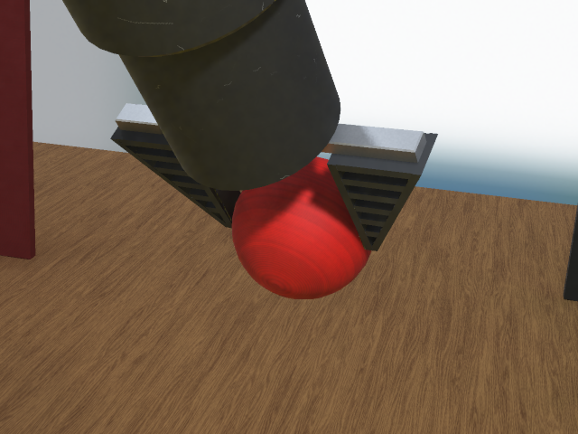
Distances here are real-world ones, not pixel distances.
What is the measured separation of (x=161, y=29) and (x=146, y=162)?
0.117 meters

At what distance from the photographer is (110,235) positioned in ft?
11.412

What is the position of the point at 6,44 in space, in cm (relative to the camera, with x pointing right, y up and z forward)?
(-88.5, 54.0, 298.9)

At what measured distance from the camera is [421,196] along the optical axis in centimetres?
420.4

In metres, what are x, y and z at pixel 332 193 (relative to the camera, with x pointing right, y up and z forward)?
(0.016, 0.009, 0.353)

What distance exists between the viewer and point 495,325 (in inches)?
115.03

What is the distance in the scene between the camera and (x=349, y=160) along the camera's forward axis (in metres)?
0.318

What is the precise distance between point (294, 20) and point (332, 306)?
2.718m

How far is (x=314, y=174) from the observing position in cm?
35.7

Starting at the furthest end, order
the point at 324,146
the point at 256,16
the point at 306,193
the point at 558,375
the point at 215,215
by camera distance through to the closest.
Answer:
the point at 558,375 → the point at 215,215 → the point at 306,193 → the point at 324,146 → the point at 256,16

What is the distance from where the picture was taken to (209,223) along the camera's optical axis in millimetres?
3674

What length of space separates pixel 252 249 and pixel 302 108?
2.97 inches

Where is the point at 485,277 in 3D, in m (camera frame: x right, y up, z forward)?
(0.682, -0.208, 3.308)

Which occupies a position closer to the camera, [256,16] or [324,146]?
[256,16]

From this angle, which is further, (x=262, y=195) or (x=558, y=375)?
(x=558, y=375)

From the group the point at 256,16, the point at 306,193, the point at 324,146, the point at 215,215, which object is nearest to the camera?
the point at 256,16

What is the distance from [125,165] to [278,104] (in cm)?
418.3

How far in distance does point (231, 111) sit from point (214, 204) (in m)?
0.093

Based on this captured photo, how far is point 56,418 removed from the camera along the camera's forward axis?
2.249 metres

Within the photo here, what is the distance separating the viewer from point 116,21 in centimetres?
25.7

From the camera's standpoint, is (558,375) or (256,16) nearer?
(256,16)

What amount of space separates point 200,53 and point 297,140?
0.050 meters

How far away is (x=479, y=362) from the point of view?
267.1 centimetres
